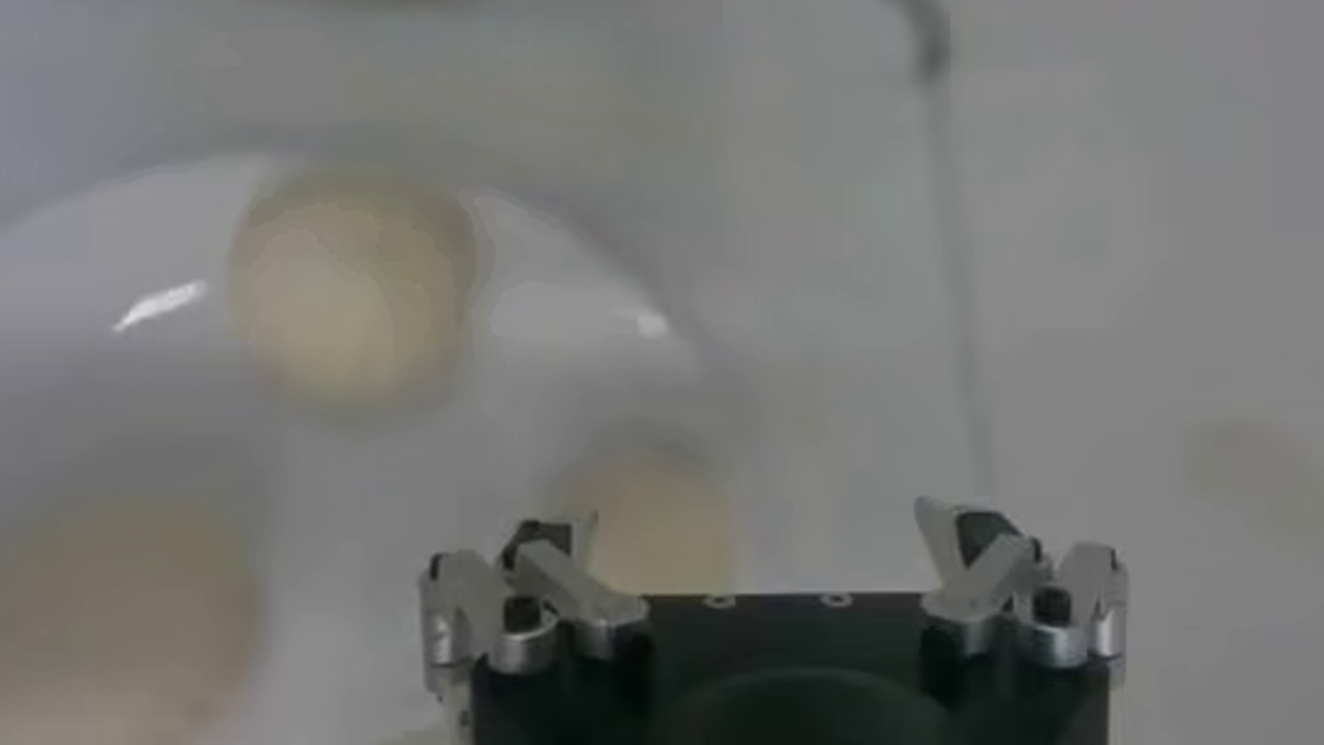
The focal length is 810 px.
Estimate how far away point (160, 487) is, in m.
0.273
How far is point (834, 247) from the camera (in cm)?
42.5
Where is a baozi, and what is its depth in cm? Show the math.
Location: (352, 294)
Edges: (350, 172), (350, 406)
Size in the image = 406 - 172 = 234 px
Physical size ≈ 9.7 cm
Depth = focal length × physical size / size in the image = 810 × 9.7 / 234 = 33.6 cm
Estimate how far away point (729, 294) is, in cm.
40.3
